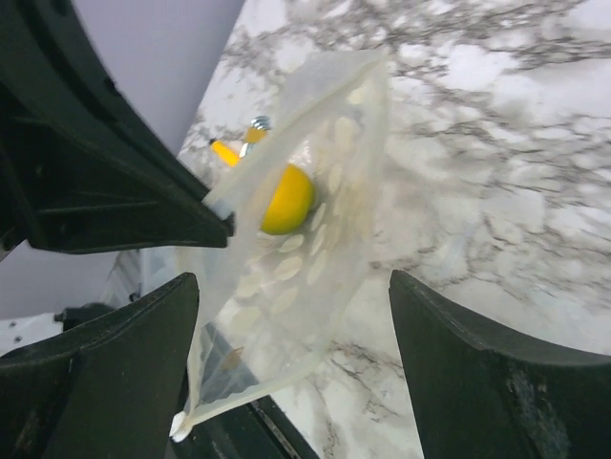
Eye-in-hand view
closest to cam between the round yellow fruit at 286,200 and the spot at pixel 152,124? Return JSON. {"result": "round yellow fruit at 286,200"}
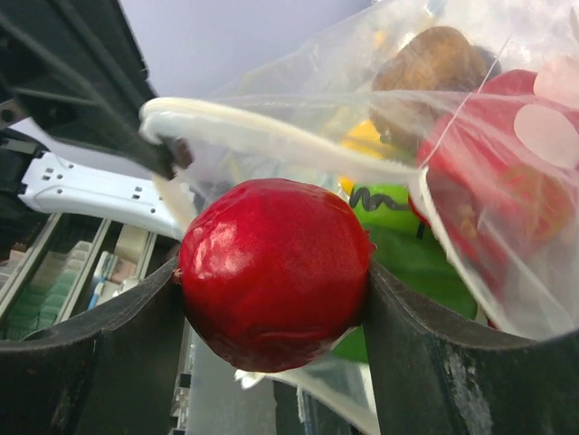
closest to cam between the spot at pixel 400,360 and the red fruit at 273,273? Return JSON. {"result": "spot at pixel 400,360"}
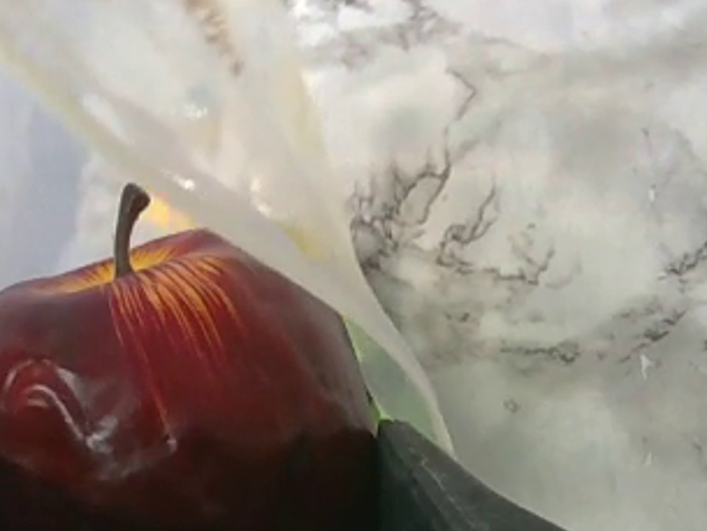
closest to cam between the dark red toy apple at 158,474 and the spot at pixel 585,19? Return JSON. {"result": "dark red toy apple at 158,474"}
